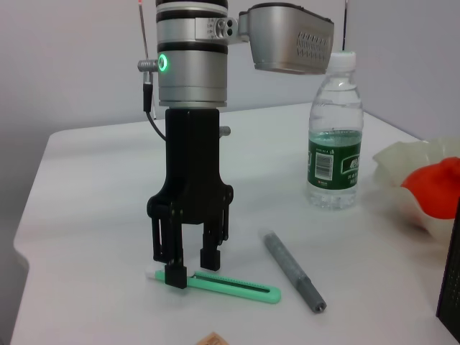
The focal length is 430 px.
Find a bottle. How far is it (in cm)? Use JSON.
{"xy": [336, 137], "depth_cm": 48.5}
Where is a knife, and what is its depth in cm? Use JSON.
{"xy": [237, 290], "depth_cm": 38.4}
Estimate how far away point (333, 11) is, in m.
0.88
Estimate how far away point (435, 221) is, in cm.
41.3
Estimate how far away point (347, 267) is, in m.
0.42
